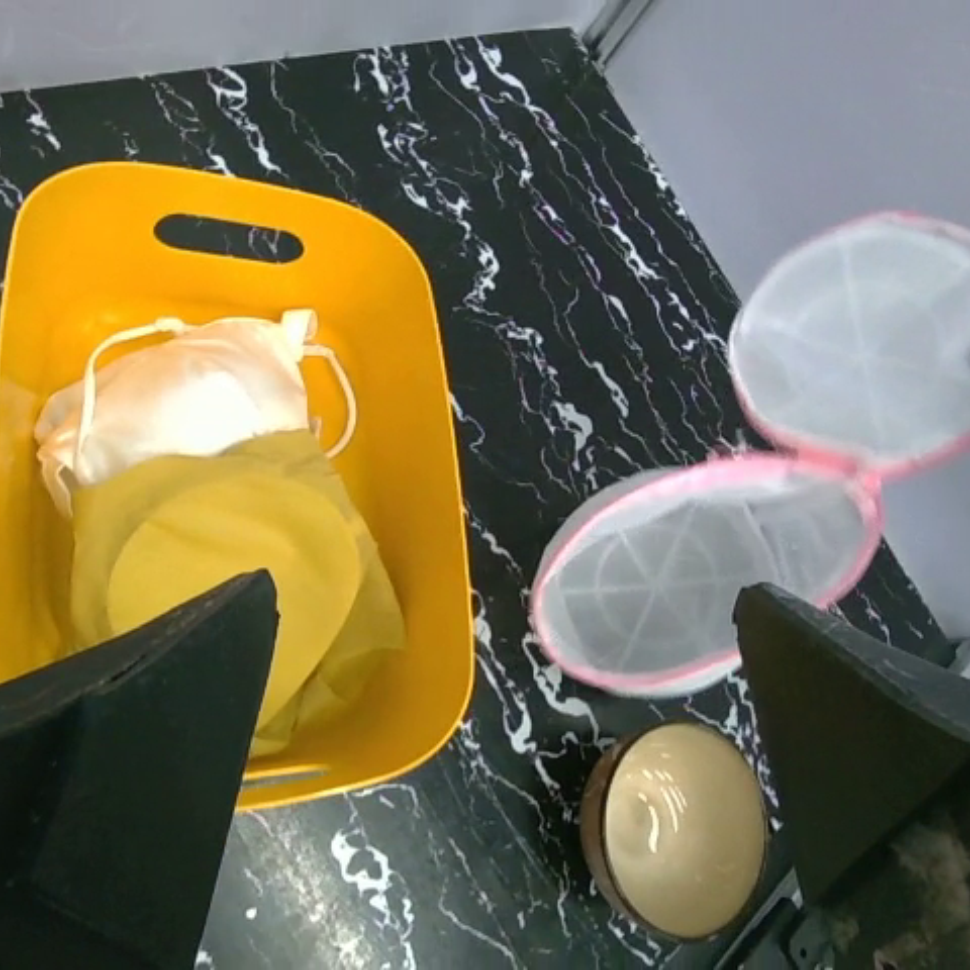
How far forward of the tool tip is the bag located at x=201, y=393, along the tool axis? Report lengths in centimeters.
Looks like 22.6 centimeters.

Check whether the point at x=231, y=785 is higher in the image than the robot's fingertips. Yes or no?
No.

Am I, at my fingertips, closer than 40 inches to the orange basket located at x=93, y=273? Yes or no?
yes

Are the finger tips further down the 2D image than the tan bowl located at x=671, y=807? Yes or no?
No.

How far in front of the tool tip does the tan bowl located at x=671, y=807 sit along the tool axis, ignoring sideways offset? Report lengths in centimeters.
Still 10.2 centimeters.

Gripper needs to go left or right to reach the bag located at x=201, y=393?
Left.

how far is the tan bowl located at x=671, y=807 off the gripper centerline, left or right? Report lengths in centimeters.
Just about 10.5 centimeters to the right.

